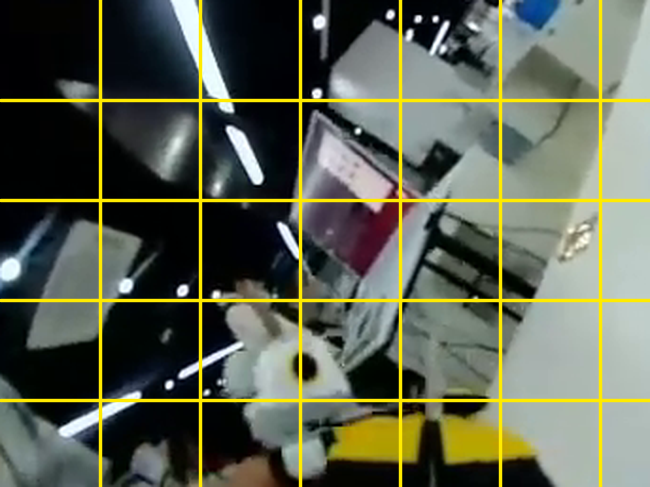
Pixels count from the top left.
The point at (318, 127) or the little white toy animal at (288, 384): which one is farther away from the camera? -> the point at (318, 127)
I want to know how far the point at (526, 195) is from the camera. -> 76.7 inches
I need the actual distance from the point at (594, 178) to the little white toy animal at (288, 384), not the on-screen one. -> 20.7 inches
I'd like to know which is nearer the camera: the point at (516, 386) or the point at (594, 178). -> the point at (516, 386)
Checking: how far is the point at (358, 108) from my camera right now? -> 189.5 inches
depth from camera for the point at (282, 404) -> 10.0 inches
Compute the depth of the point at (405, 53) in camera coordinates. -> 178.7 inches
